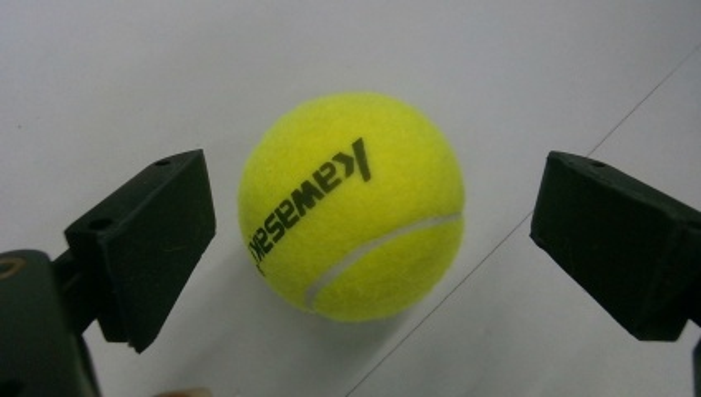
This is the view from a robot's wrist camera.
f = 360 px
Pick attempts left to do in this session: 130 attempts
Q: Compute the depth difference, the spot at pixel [53, 169] minus the tennis ball at [352, 205]. In m, please. Answer in JSON.
A: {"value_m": 0.054}
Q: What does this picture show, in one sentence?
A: It shows a yellow tennis ball on a pale surface between the two dark jaws of an open gripper.
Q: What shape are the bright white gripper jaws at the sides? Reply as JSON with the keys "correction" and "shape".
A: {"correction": "The gripper jaws are black, not bright white.", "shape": "chunky and angular"}
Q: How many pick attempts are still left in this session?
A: There are 130 attempts left.
Q: how about the spot at pixel [564, 361], is it farther than 0.08 m from the camera
Answer in JSON.
A: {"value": true}
Q: How far does the camera sit from the spot at pixel [404, 17] in m? Answer in JSON.
A: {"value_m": 0.168}
Q: I want to know how far the spot at pixel [615, 275] is from the camera. In m, please. Answer in JSON.
A: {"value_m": 0.070}
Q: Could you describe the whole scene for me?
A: A bright yellow tennis ball with dark lettering and a pale curved seam rests on a plain light grey surface. Dark gripper jaws reach in from the left and right, with the ball between them. A thin dark line runs diagonally across the surface behind the ball.
